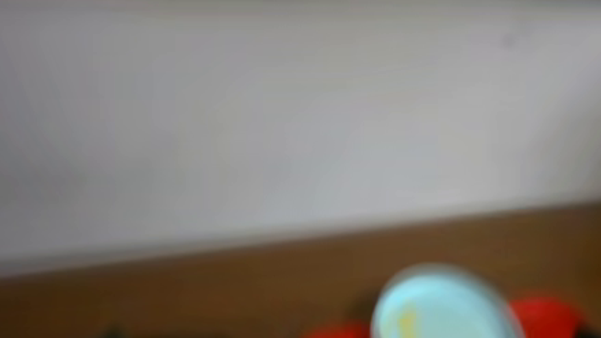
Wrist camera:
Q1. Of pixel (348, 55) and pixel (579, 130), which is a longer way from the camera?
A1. Pixel (579, 130)

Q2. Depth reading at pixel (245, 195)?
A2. 681mm

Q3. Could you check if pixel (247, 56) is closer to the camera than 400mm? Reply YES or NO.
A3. NO

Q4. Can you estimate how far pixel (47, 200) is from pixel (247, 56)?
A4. 323mm

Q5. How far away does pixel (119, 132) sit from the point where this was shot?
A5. 596mm

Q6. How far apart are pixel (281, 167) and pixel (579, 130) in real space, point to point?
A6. 551mm

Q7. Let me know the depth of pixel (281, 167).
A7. 671mm

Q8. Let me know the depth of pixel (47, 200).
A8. 619mm

